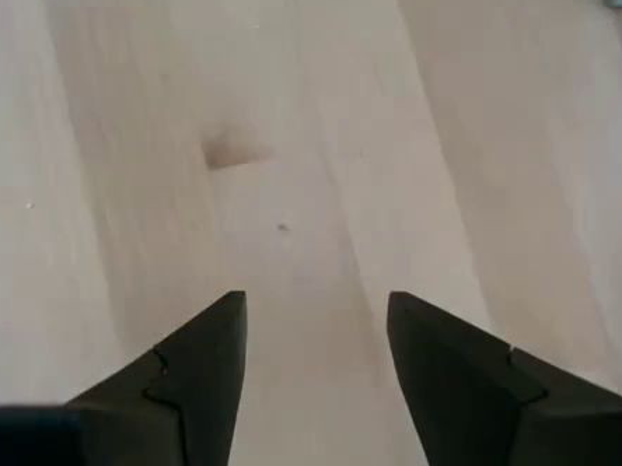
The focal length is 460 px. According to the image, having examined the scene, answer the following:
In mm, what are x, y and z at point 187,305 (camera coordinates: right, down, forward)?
(-47, 27, 169)

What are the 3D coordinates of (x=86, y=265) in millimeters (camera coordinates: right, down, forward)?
(-84, 12, 164)

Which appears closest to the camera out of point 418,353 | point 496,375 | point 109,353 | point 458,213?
point 496,375

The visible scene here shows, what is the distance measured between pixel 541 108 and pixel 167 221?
0.532ft

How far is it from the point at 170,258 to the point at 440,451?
11.9cm

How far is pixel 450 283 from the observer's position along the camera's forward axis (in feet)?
0.61

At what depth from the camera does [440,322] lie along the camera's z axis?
3.47 inches

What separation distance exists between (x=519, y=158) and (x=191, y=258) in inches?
5.51

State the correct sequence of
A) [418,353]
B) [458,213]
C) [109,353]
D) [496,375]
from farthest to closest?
[458,213], [109,353], [418,353], [496,375]

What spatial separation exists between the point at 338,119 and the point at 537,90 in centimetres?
8.8

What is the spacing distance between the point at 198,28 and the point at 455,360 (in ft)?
0.53

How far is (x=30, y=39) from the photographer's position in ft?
0.56

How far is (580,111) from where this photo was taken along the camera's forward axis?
0.20 metres

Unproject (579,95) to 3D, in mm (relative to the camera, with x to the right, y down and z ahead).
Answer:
(115, -59, 202)

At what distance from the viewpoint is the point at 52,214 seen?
0.16 meters

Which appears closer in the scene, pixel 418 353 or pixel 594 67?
pixel 418 353

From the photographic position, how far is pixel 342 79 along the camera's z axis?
7.36 inches

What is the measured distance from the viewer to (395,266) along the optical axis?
18.3cm

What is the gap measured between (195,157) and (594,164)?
0.547 ft

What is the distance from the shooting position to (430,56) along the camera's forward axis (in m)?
0.19

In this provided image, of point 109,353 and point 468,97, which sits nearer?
point 109,353

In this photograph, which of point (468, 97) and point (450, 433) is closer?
point (450, 433)

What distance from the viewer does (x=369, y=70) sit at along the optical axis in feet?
0.62
